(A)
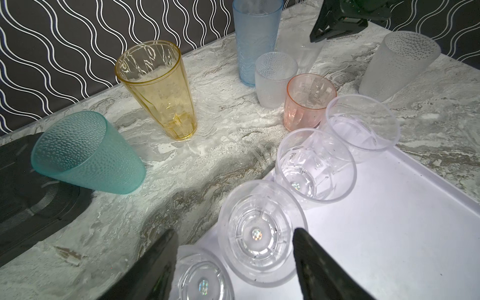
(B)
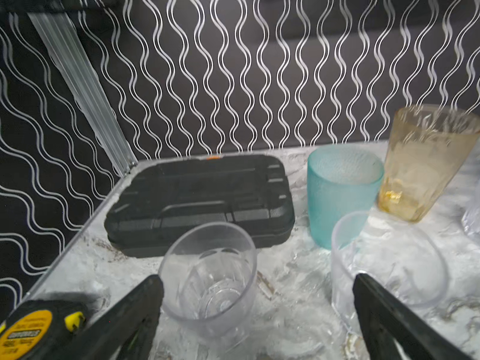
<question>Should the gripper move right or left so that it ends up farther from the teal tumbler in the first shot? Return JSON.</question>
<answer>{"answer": "right"}</answer>
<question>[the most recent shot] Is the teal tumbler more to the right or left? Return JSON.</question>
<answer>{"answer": "right"}</answer>
